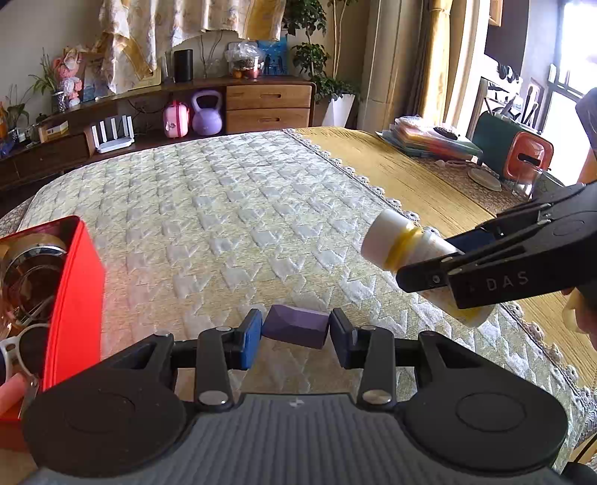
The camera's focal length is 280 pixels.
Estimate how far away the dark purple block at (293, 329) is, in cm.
15.6
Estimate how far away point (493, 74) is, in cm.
132.2
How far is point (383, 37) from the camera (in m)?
1.307
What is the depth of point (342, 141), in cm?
54.6
